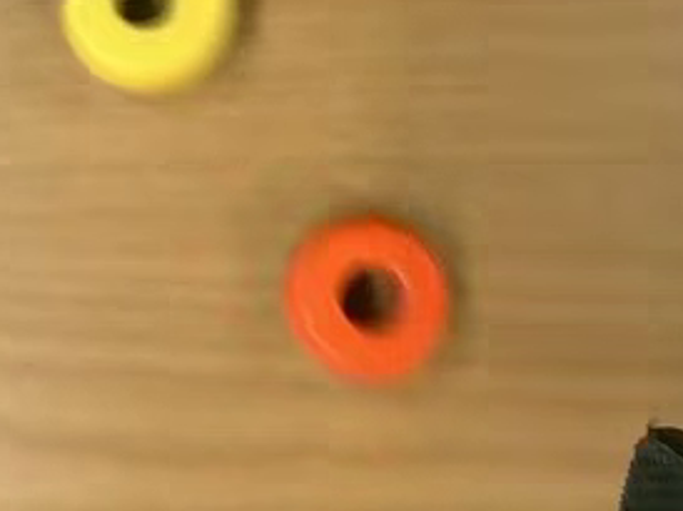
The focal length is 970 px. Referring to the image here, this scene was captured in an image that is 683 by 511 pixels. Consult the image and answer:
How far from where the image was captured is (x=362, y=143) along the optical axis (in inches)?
10.96

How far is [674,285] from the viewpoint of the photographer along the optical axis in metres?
0.287

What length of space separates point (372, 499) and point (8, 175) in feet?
0.442

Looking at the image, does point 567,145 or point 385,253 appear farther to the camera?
point 567,145

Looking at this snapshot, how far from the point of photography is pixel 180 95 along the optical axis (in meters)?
0.273

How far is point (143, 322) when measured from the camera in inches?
10.66

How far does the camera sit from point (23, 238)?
267mm

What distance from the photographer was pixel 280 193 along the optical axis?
0.276 m

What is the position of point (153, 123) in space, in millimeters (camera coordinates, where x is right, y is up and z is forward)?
(-54, 38, 272)

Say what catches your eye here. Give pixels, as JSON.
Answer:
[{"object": "yellow ring", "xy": [93, 11]}]

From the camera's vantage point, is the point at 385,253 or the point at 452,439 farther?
the point at 452,439

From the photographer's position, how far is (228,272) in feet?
0.898

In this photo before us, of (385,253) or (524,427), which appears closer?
(385,253)

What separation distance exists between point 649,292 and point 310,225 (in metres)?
0.093

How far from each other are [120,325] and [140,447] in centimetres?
3.4

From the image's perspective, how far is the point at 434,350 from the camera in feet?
0.919

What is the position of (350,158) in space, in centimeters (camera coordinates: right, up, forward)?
(0.2, 2.8, 27.8)

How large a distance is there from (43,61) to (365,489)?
15.0cm
